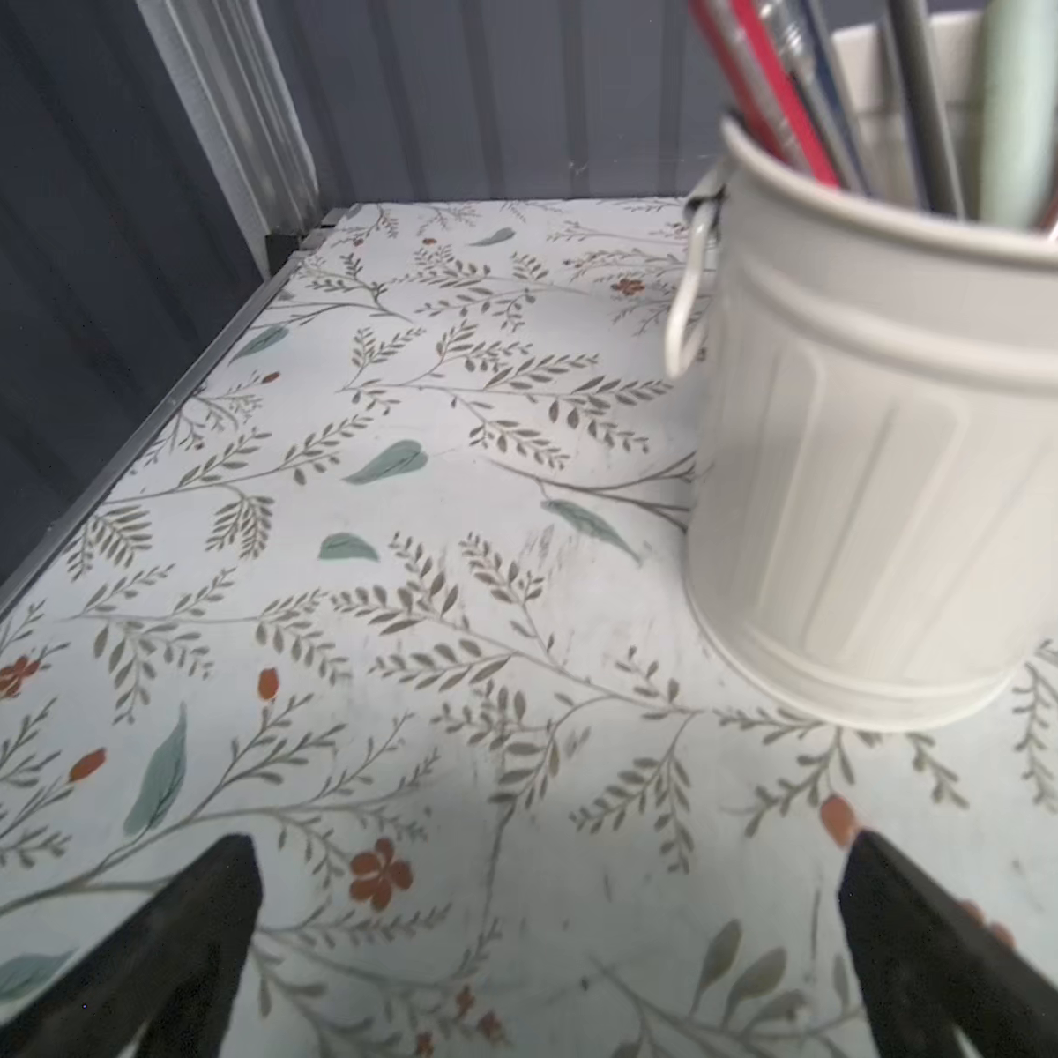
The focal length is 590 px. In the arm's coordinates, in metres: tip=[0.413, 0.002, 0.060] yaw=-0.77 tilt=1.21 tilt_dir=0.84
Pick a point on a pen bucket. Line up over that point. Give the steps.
Pen bucket: at (937, 459)
Where the gripper would land: (569, 928)
Gap right in the picture ≈ 0.064 m
Gap up in the picture ≈ 0.041 m
Picture right, in the arm's axes = (cos(yaw), sin(yaw)) = (cos(-0.77), sin(-0.77)) = (0.718, -0.696)
Picture up, in the arm's axes = (-sin(yaw), cos(yaw)) = (0.696, 0.718)
Move = gap right · picture right + gap up · picture up = 0.064 · (0.718, -0.696) + 0.041 · (0.696, 0.718) = (0.074, -0.015) m
Goal = tip + move = (0.413, 0.002) + (0.074, -0.015) = (0.487, -0.013) m
Length of the move = √(0.074² + (-0.015)²) = 0.076 m
Lined up already (within 0.02 m)? 0.076 ≥ 0.02, so no
